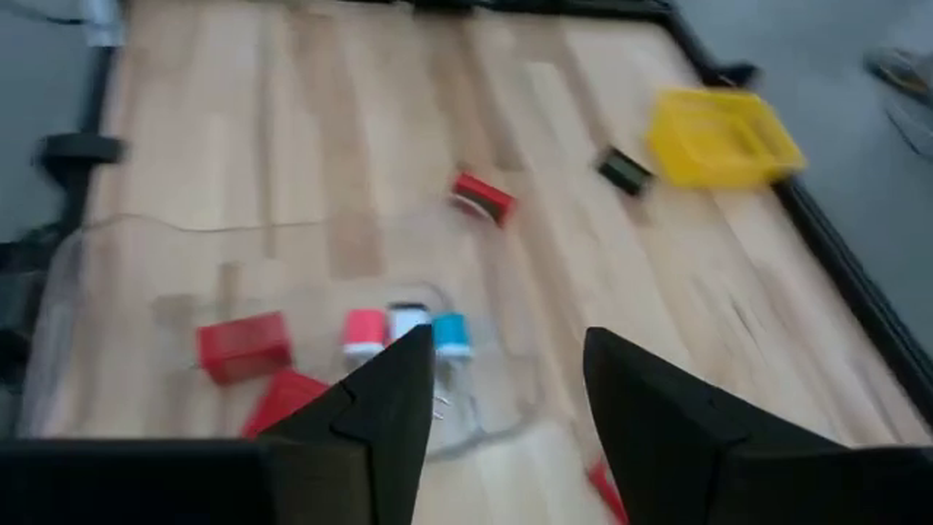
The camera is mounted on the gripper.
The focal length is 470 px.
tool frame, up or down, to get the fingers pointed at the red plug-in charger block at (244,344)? down
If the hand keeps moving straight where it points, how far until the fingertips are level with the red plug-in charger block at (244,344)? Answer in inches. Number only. 7.0
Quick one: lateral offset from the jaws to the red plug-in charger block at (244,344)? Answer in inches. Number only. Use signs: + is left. 6.2
